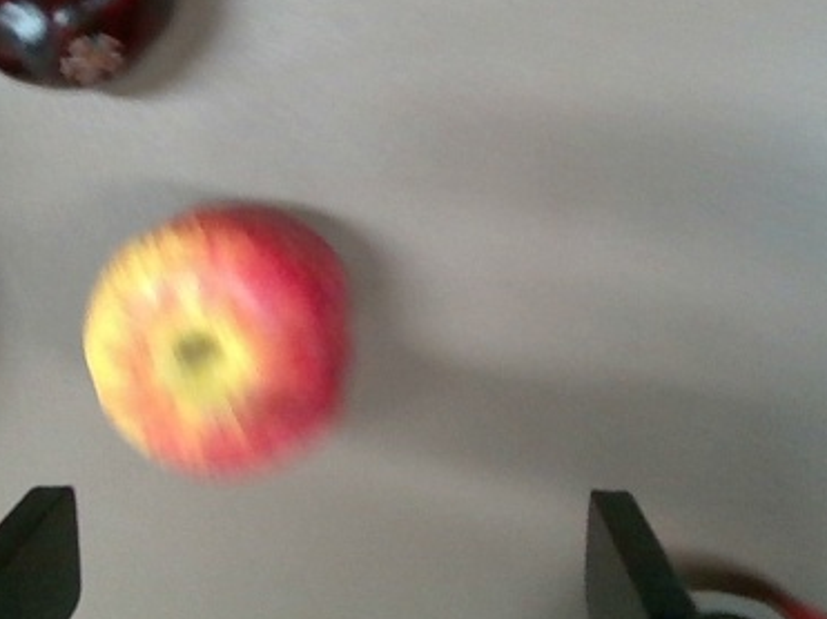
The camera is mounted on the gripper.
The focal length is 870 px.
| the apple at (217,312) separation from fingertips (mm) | 70 |
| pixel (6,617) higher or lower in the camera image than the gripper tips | lower |
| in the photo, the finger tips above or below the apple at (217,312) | below |
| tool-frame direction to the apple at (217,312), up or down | up |
